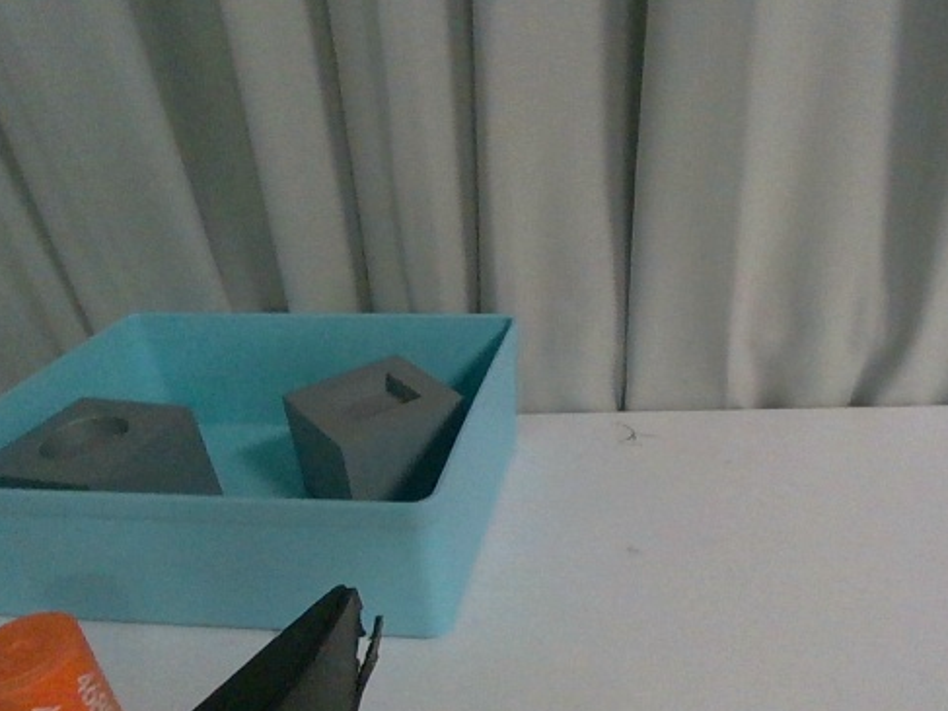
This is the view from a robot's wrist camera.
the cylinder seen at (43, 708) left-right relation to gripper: left
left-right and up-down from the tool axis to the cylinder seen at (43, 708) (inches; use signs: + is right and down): [-10, 8]
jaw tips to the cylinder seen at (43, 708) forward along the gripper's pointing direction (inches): 6
